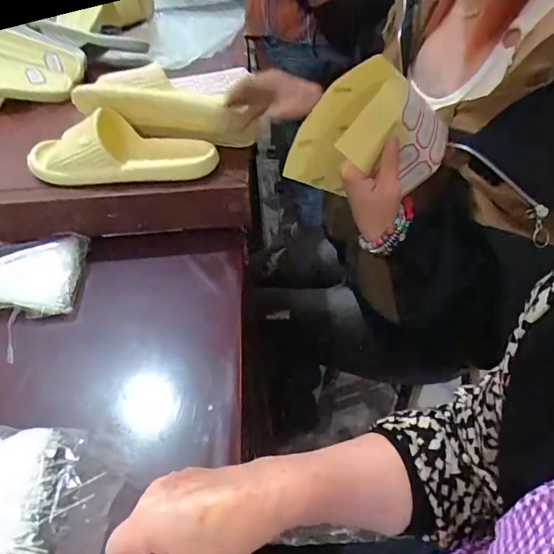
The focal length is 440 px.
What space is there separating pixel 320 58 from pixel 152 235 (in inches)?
25.89

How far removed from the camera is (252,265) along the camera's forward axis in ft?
2.76

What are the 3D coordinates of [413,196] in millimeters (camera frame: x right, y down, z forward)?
(150, -88, 484)

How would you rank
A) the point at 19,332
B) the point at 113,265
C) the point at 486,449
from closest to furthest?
the point at 486,449 → the point at 19,332 → the point at 113,265

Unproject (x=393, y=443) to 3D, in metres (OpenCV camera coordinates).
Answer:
(0.091, 0.130, 0.345)

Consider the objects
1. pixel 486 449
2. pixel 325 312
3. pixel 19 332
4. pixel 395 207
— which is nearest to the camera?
pixel 486 449

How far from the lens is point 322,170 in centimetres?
52.4

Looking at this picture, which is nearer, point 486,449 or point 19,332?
point 486,449

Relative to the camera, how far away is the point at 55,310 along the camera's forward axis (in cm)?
52.1

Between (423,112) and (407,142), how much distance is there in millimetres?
34

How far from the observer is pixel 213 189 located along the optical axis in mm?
577

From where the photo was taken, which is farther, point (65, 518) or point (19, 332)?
point (19, 332)

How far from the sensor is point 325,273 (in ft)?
2.81

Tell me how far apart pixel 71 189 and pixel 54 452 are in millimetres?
341

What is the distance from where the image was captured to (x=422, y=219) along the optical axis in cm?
50.1

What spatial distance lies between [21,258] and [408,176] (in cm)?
47.5

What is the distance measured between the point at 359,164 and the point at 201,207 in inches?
9.37

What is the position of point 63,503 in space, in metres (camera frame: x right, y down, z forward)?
(-0.169, 0.179, 0.349)

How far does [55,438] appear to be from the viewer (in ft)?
1.28

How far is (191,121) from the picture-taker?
2.049ft

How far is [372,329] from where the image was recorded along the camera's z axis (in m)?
0.90

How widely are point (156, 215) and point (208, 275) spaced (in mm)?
112

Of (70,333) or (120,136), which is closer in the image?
(70,333)
